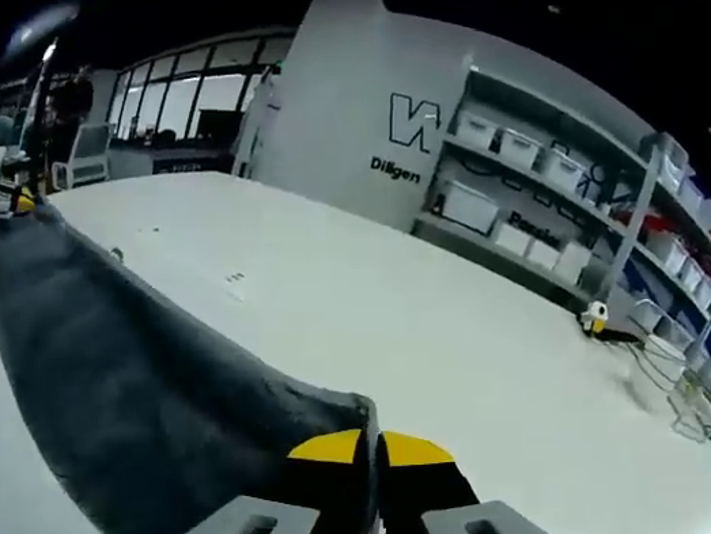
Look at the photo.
[request] Is point (465, 118) at less than 0.9 m from the camera?
[reply] No.
[request] Which is farther away in this picture, point (462, 245) or point (238, 98)? Use a full sentence.
[reply] Between point (462, 245) and point (238, 98), the more distant from the lens is point (238, 98).
[request] Which one's further back, point (419, 136) or point (556, 162)? Use a full sentence.
[reply] Seen from the camera, of point (419, 136) and point (556, 162) the further one is point (419, 136).
[request] Compute the depth of point (412, 82) in camera coordinates. Answer in metres. Use a full sentence.
[reply] The depth of point (412, 82) is 2.16 m.
[request] Give me the range from the camera to point (316, 99). Answer in metres. Use a full sentence.
[reply] Looking through the camera, point (316, 99) is about 2.37 m away.
